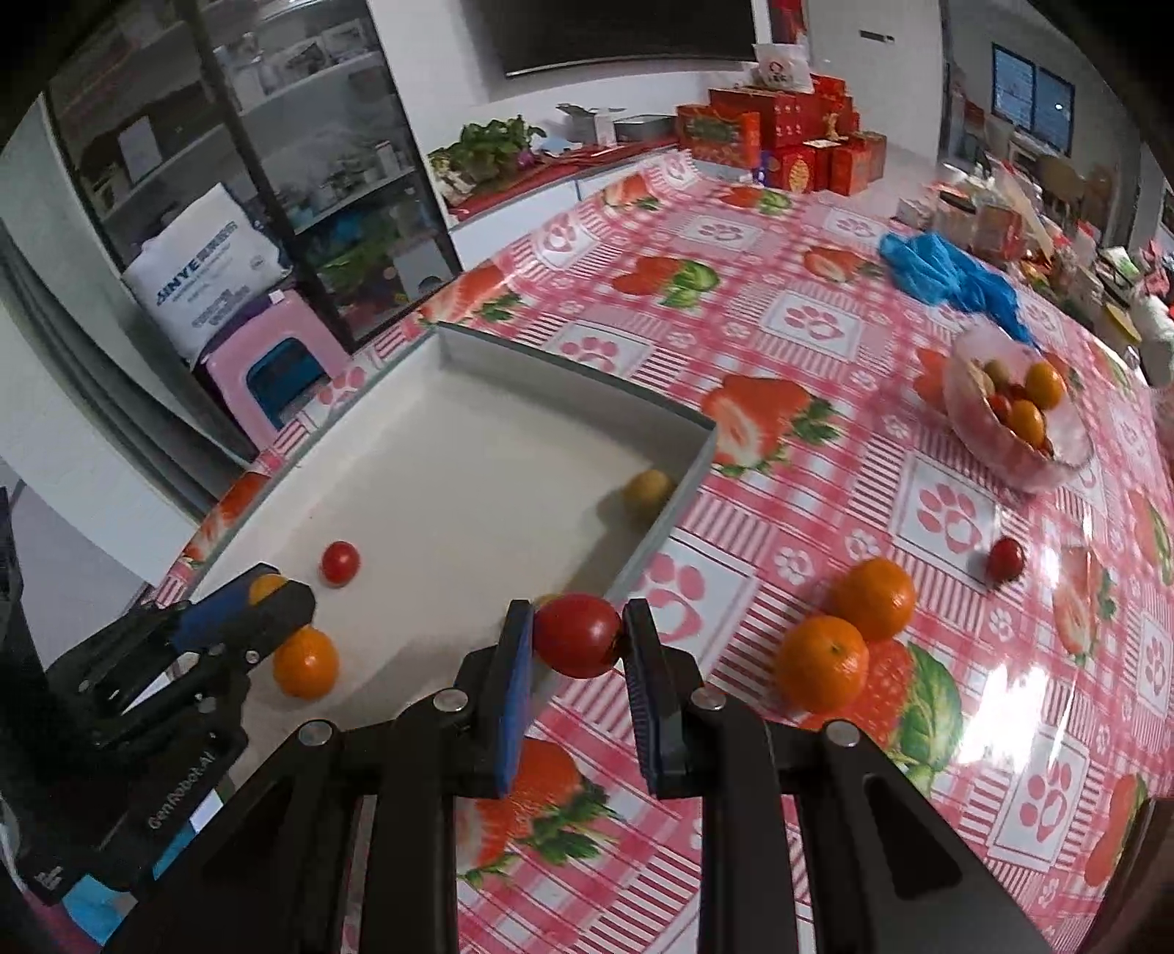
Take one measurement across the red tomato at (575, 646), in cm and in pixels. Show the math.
Physical size ≈ 2.3 cm
Opposite edges: (573, 678), (579, 593)
Size in the image = √((579 - 573)² + (678 - 593)²) = 85 px
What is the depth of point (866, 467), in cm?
21.6
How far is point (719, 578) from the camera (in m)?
0.200
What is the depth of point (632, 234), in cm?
40.1
